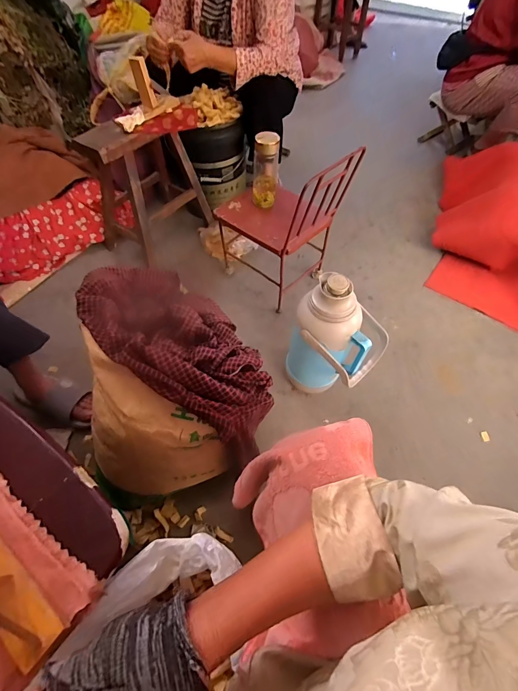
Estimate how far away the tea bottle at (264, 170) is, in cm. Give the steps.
Endpoints: (268, 131), (263, 209)
Physical span ≈ 23.1 cm
Apparent span = √((268 - 263)² + (209 - 131)²) = 78 px
Focal length ≈ 340 px
Depth = focal length × physical span / apparent span = 340 × 23.1 / 78 = 100.7 cm
